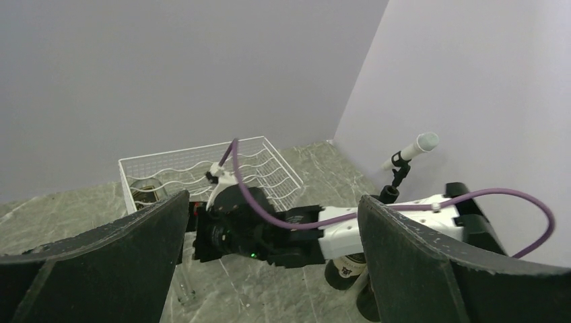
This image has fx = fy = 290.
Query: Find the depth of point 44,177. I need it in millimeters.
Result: 666mm
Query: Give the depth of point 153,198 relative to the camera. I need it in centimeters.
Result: 63.9cm
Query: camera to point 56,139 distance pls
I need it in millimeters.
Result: 630mm
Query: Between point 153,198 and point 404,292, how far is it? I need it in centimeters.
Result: 63.8cm
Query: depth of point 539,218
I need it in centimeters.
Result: 68.1cm
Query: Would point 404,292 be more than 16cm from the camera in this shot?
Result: no
